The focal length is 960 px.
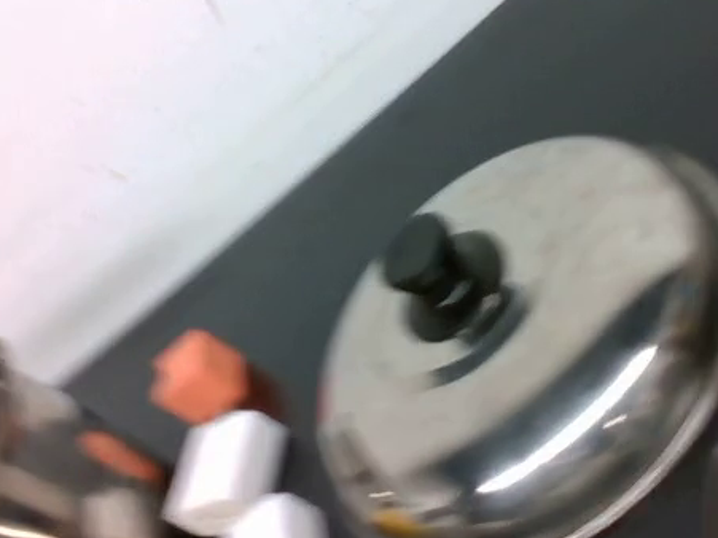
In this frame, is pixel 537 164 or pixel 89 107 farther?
pixel 89 107

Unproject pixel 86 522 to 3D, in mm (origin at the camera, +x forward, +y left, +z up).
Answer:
(494, 136, -127)

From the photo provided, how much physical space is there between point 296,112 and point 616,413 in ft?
1.331

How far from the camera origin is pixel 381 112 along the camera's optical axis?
670mm

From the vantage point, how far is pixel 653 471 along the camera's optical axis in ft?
1.155

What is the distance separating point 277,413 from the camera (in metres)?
0.546

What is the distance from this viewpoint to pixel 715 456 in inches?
13.43

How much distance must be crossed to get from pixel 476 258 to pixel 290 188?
32.7 cm

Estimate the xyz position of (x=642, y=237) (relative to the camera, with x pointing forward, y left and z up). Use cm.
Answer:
(38.1, -11.3, 1.2)

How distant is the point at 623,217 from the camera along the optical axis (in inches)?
15.42

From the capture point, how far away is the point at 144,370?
0.688 metres

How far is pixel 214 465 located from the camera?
0.507 m

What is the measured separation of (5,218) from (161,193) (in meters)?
0.117

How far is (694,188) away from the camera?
40.7cm

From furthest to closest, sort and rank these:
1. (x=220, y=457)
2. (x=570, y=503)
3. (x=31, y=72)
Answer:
(x=31, y=72) > (x=220, y=457) > (x=570, y=503)

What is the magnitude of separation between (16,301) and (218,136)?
0.224 meters

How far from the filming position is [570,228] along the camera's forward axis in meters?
0.402

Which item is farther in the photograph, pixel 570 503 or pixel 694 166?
pixel 694 166

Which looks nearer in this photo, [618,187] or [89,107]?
[618,187]

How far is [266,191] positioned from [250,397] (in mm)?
212

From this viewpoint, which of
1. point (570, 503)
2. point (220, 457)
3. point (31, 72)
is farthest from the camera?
point (31, 72)

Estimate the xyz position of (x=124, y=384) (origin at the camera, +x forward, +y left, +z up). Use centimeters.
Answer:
(69.5, 16.6, -8.2)

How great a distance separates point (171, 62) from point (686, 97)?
0.356 metres
